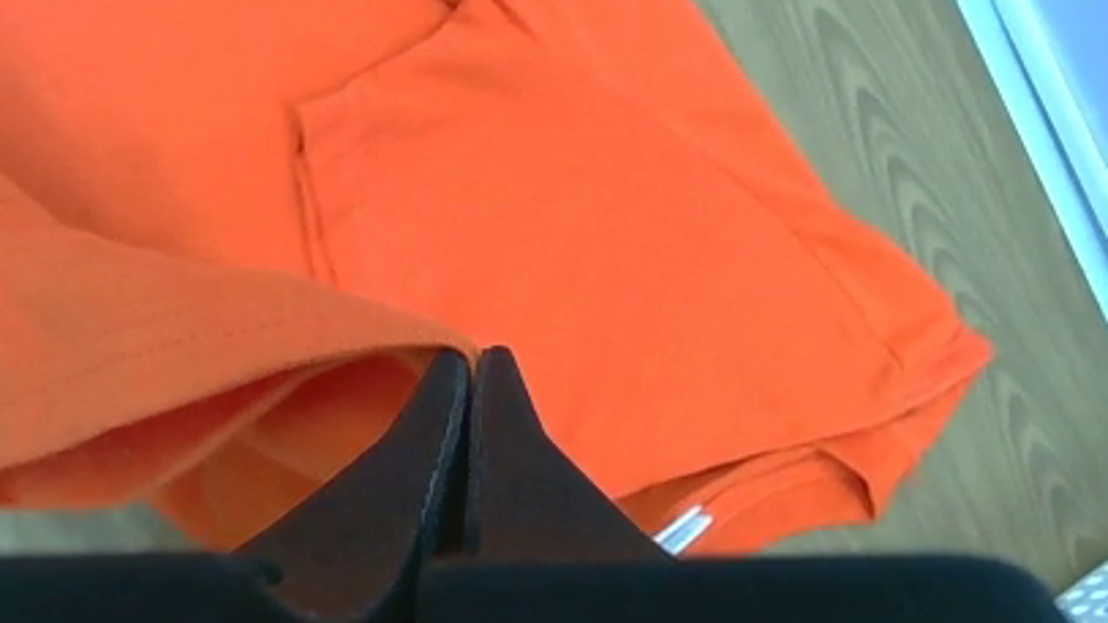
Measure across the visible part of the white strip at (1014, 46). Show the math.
Real size ≈ 3.0 cm
Edge pixels: (986, 60), (1047, 31)
Size in pixels = √((1047 - 986)² + (60 - 31)²) = 68 px
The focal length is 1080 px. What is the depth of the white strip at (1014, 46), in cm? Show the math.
Depth = focal length × real size / size in pixels = 1080 × 3.0 / 68 = 47.6 cm
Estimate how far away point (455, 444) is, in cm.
10.8
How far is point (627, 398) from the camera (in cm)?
36.4
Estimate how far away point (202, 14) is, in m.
0.341
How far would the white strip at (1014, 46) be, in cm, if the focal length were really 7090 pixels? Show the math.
Depth = focal length × real size / size in pixels = 7090 × 3.0 / 68 = 312.8 cm
